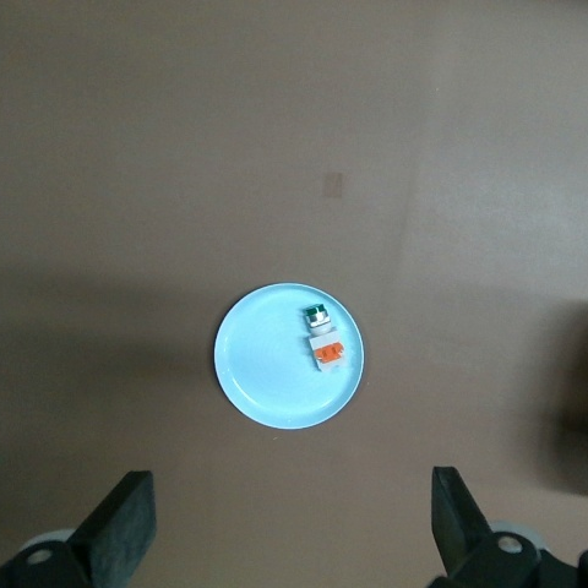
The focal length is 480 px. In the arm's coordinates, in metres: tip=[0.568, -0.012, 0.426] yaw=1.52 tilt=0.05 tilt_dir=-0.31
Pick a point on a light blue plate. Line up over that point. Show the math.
Light blue plate: at (271, 379)
Spot straight below the gripper: (323, 304)
Gap right in the image ≈ -0.067 m
Gap up in the image ≈ -0.097 m
Image right, in the arm's axes = (cos(yaw), sin(yaw)) = (cos(1.52), sin(1.52)) = (0.051, 0.999)
Image up, in the arm's axes = (-sin(yaw), cos(yaw)) = (-0.999, 0.051)
Move = gap right × image right + gap up × image up = -0.067 × (0.051, 0.999) + (-0.097) × (-0.999, 0.051) = (0.093, -0.072) m
New position = tip + move = (0.568, -0.012) + (0.093, -0.072) = (0.661, -0.084) m
Length of the move = √(0.093² + (-0.072)²) = 0.118 m
Lined up to begin with (within 0.02 m)? 0.118 ≥ 0.02, so no
